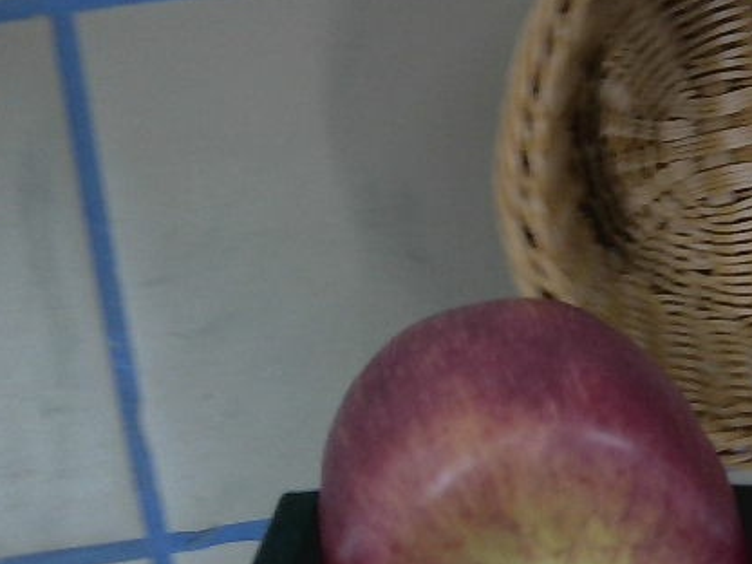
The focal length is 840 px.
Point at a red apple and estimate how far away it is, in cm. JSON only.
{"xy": [525, 496], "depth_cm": 13.2}
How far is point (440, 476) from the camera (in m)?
0.13
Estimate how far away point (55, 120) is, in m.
0.34
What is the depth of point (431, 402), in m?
0.14
